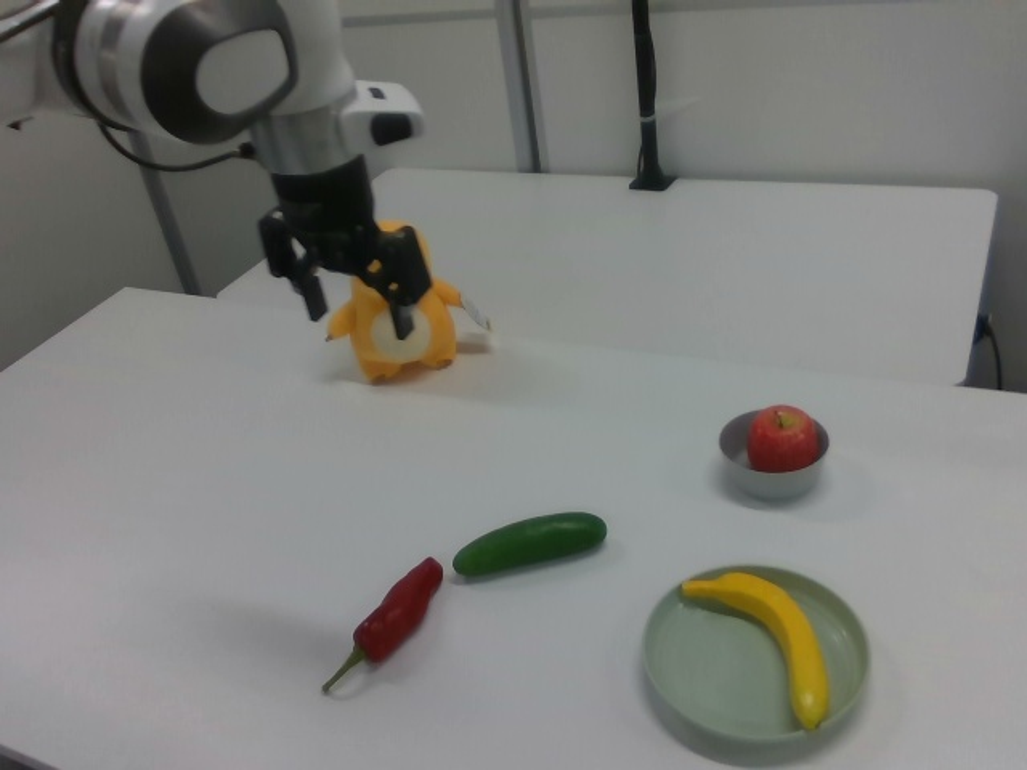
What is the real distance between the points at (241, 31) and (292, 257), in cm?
27.3
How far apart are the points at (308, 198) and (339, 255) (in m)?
0.063
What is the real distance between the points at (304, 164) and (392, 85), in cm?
10.5
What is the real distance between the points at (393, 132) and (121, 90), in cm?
20.0
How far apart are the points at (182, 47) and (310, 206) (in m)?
0.175
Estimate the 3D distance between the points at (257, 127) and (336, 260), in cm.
13.7
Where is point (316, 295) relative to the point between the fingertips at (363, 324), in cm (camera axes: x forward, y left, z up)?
0.4, 4.2, 2.6
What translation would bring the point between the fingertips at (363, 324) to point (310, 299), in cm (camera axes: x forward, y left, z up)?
-0.4, 4.6, 2.3
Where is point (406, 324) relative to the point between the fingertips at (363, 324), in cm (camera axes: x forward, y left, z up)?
-3.7, -4.3, -0.2
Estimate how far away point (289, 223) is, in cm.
77.3
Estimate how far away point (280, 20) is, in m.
0.642
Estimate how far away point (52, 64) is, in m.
0.648
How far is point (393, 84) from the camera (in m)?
0.773
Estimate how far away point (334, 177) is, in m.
0.743
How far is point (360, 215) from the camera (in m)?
0.770
